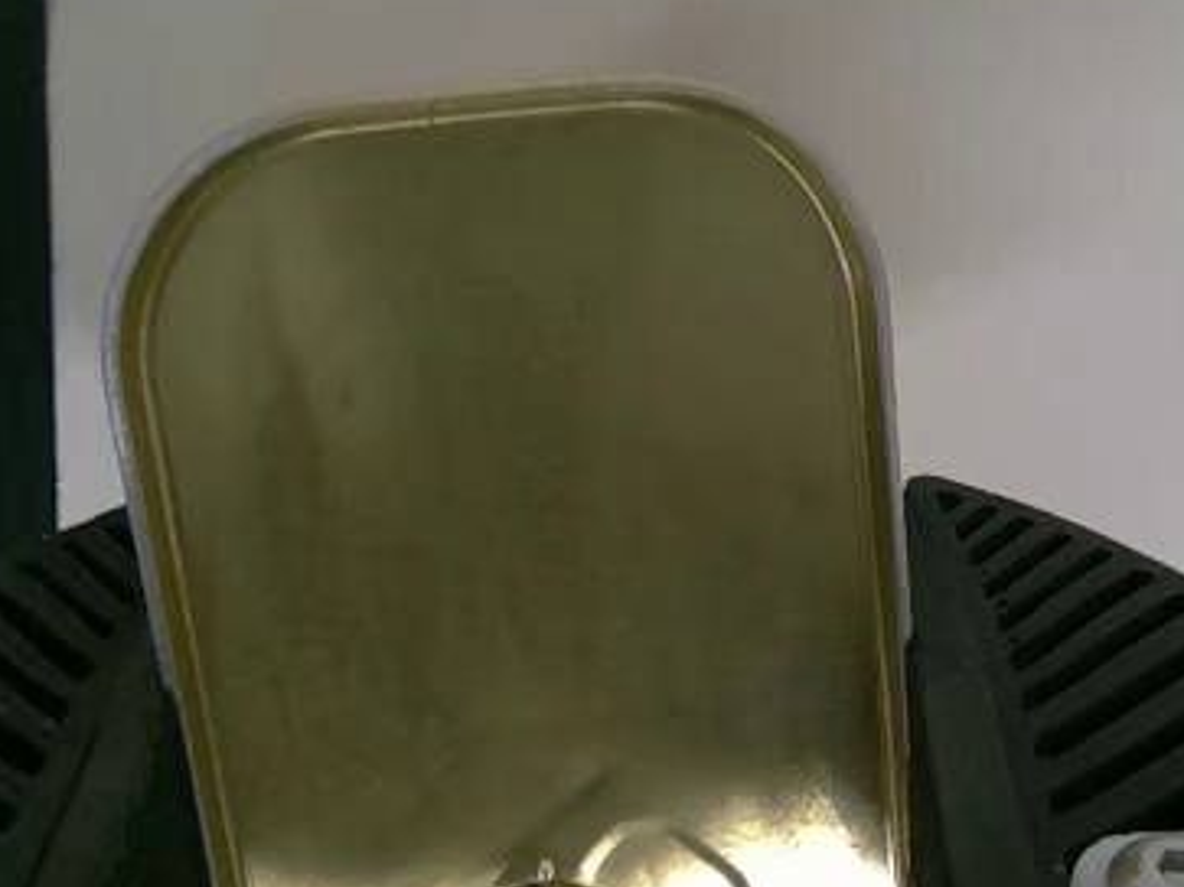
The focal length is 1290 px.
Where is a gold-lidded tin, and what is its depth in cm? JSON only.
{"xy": [497, 383], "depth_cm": 9.0}
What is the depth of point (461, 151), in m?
0.09
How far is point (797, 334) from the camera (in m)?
0.09
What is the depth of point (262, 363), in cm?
8.8
